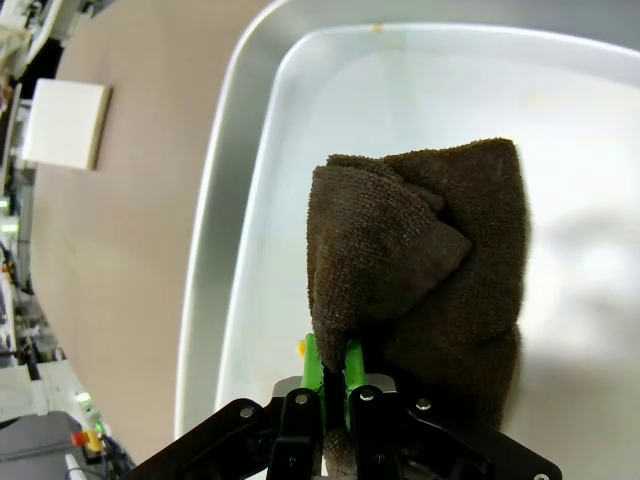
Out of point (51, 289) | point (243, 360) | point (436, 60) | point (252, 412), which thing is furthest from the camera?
point (51, 289)

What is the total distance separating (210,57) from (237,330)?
20.6cm

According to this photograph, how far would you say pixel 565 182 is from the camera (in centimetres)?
12.0

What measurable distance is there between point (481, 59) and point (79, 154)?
438 mm

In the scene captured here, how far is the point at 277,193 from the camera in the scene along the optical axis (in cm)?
20.3

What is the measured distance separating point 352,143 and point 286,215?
0.176 feet

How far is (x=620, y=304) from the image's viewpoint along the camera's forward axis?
10.6 cm

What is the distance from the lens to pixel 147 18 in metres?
0.334

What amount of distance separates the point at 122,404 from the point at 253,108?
0.356 meters

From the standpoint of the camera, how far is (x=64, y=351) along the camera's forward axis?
1.645ft

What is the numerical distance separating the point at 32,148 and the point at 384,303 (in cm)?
47.8

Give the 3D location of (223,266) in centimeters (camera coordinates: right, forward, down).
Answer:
(-5.9, 21.7, 1.2)

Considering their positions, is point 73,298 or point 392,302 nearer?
point 392,302

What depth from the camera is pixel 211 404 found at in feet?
0.765

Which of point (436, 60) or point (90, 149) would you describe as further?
point (90, 149)

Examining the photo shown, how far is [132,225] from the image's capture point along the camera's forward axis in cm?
31.5

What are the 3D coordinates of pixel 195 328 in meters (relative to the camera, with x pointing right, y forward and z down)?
(-0.079, 0.217, 0.051)

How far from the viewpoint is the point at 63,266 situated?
18.82 inches

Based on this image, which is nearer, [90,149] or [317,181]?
[317,181]

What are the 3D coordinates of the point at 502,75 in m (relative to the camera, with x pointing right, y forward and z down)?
(0.078, 0.132, -0.074)

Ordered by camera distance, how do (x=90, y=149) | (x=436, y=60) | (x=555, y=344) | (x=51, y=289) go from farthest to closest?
(x=51, y=289) → (x=90, y=149) → (x=436, y=60) → (x=555, y=344)

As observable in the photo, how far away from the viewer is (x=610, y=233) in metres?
0.109

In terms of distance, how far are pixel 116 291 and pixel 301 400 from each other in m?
0.321
